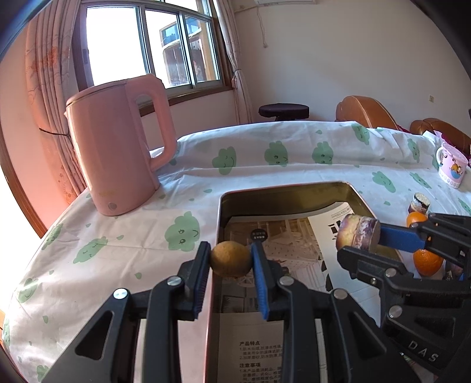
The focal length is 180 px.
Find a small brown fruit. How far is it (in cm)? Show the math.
Pixel: (231, 259)
Endpoints: (231, 241), (231, 277)
Span in the image = 277 - 241 = 36 px
Actual span ~ 2.2 cm
Depth = focal length * actual span / span in the image = 180 * 2.2 / 36 = 11.0 cm
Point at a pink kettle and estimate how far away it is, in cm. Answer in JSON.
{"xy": [107, 129], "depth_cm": 20.4}
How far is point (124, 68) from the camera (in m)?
0.81
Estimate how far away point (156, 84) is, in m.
0.22
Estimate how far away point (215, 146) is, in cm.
33.4
